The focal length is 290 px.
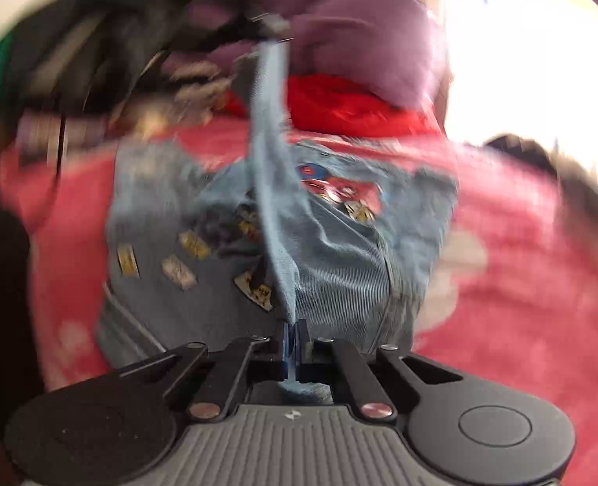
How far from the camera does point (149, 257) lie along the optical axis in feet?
0.698

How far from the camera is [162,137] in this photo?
1.681 ft

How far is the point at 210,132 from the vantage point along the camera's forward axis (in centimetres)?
55.9

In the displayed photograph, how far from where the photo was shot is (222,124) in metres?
0.623

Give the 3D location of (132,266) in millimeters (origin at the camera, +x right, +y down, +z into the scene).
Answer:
(-130, 17, 202)

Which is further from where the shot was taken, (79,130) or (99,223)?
(79,130)

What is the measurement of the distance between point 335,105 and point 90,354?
0.656 meters

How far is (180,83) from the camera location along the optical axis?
1.661ft

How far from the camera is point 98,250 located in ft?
0.740

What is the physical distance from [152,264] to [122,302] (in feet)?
0.157

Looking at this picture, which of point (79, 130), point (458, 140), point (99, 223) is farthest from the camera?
point (458, 140)

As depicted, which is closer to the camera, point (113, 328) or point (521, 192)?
point (113, 328)

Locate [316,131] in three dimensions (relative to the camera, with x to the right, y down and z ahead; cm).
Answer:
(4.1, -25.2, 62.8)

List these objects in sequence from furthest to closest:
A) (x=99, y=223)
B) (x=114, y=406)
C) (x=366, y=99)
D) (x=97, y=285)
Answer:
(x=366, y=99), (x=99, y=223), (x=97, y=285), (x=114, y=406)

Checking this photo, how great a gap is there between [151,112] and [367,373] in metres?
0.653

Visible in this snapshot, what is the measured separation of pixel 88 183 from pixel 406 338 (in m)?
0.440

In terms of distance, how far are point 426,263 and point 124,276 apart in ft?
0.794

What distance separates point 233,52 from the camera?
0.657m

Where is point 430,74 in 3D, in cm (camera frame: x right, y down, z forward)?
(35.8, -46.3, 64.3)

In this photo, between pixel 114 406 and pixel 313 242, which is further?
pixel 313 242

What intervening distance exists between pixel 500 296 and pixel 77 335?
0.342 meters

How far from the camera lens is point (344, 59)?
0.575m

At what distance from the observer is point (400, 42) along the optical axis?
536 millimetres
